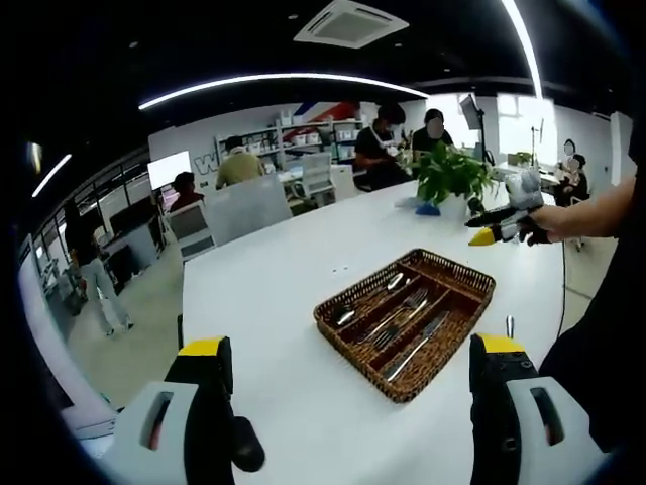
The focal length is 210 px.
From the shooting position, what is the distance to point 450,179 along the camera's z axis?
71.7cm

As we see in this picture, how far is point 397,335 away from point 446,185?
627 mm

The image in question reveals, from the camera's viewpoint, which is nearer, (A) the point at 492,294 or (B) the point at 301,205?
(A) the point at 492,294

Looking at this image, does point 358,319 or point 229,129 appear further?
point 229,129

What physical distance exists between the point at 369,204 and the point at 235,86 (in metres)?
4.272

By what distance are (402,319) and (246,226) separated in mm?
926

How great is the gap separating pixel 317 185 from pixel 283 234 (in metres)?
2.024

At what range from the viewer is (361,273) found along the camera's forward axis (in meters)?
0.593

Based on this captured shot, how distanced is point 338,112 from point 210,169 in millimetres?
3659

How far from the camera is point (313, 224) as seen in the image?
98.0 cm

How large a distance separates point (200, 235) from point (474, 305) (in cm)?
218.0

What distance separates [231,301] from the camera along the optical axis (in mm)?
532

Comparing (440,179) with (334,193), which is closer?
(440,179)

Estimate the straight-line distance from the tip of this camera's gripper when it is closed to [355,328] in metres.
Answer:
0.291

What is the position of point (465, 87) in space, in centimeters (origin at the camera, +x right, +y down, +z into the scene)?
(299.5, -393.1, 339.9)

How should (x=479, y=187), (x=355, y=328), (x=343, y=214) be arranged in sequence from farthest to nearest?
1. (x=343, y=214)
2. (x=479, y=187)
3. (x=355, y=328)

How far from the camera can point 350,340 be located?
386 mm

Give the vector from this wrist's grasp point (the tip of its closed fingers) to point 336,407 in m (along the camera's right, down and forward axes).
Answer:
(-0.007, 0.197, 0.142)

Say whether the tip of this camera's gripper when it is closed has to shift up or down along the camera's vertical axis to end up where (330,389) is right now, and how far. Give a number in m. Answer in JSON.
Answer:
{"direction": "down", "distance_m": 0.181}

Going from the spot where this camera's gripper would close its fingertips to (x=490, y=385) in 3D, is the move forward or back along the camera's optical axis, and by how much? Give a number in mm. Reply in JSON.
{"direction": "back", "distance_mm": 71}

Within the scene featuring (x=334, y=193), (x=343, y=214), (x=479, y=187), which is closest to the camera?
(x=479, y=187)

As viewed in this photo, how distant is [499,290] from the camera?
0.431m

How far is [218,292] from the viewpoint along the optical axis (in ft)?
1.885

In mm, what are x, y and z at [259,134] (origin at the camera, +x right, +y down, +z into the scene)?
(-1990, -2740, 4316)

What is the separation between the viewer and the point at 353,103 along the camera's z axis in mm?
5098

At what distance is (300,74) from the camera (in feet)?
9.197

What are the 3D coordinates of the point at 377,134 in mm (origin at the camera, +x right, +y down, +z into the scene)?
(280, -931, 1550)
